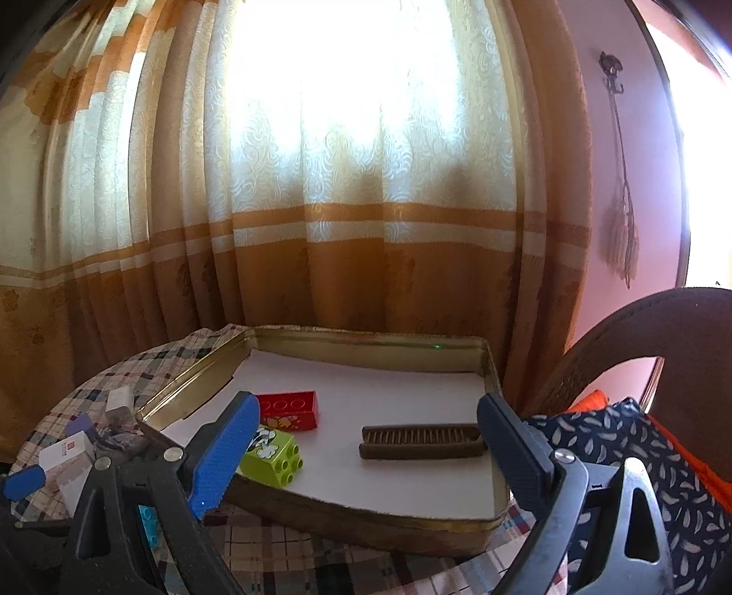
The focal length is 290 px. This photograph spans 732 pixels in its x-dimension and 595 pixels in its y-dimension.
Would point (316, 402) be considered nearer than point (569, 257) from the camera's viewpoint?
Yes

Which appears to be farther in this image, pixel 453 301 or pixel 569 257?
pixel 453 301

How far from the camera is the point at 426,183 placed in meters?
0.448

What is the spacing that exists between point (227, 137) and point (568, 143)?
614 mm

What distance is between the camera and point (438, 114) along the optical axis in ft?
1.420

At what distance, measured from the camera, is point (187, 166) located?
49.4 cm

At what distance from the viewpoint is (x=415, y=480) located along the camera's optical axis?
16.7cm

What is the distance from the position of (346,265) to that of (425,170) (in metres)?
0.216

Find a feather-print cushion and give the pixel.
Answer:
[615,440]

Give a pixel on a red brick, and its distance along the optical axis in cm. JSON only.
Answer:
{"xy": [290, 407], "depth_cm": 22.9}

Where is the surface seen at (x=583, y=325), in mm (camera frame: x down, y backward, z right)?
(55, -513, 496)

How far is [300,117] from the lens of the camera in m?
0.433

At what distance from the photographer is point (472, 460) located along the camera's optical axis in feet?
0.574

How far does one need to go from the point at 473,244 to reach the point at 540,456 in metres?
0.464

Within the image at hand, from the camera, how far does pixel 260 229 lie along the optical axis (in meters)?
0.505

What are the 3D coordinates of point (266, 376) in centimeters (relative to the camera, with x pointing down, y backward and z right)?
(9.0, -30.7, -11.6)

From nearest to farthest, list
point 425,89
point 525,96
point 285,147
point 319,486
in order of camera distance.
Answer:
point 319,486 → point 525,96 → point 425,89 → point 285,147

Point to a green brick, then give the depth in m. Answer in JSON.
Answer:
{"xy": [271, 456], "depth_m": 0.160}

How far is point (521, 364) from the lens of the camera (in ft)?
1.384

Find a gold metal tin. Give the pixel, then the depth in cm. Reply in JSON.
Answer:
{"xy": [359, 529], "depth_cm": 11.5}

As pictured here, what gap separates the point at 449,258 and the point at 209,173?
50.7cm

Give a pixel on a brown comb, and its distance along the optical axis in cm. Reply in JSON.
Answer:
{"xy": [419, 443], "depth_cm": 18.6}
